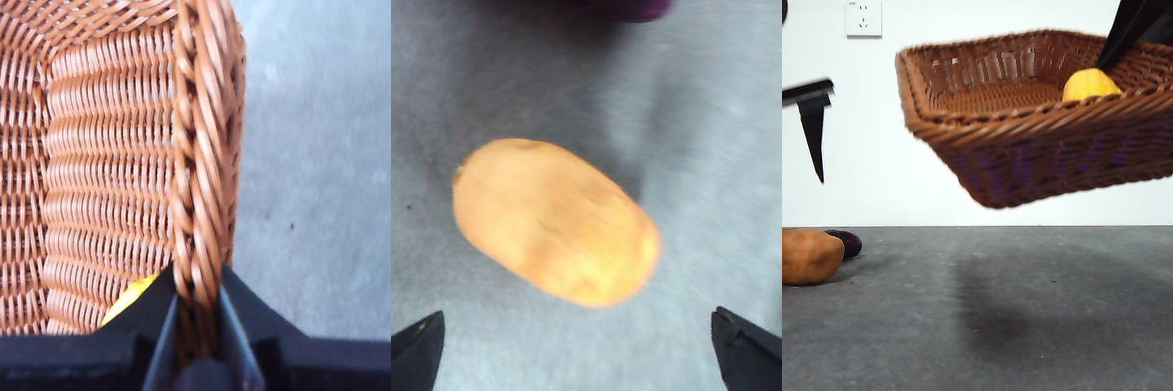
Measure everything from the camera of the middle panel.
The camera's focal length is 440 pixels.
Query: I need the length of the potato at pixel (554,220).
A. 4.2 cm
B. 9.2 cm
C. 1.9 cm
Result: B.
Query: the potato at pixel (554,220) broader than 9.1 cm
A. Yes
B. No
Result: B.
